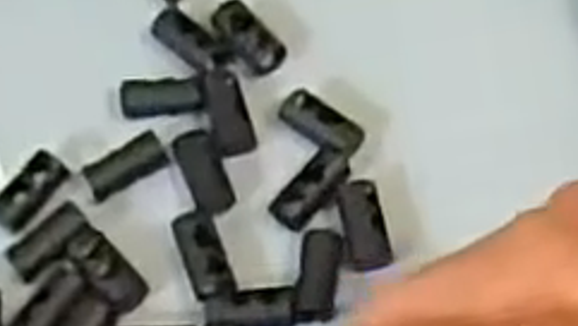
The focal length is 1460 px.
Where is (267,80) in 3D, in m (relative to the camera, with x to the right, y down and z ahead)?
(-0.005, -0.019, 0.328)

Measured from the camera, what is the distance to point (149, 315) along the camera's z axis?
30.9 cm

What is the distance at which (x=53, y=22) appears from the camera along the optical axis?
348 mm

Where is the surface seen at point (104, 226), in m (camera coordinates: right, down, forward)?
(-0.039, 0.013, 0.316)

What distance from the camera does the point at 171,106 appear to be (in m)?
0.326

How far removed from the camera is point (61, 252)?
1.024ft

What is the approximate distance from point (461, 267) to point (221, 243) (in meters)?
0.097

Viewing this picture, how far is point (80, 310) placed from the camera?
12.07 inches

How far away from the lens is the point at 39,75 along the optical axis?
1.123 ft

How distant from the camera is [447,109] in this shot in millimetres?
381

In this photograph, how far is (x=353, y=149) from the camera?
0.315 metres

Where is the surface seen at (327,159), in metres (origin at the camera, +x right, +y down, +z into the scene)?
(0.008, -0.001, 0.313)

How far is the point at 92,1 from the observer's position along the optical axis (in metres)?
0.350
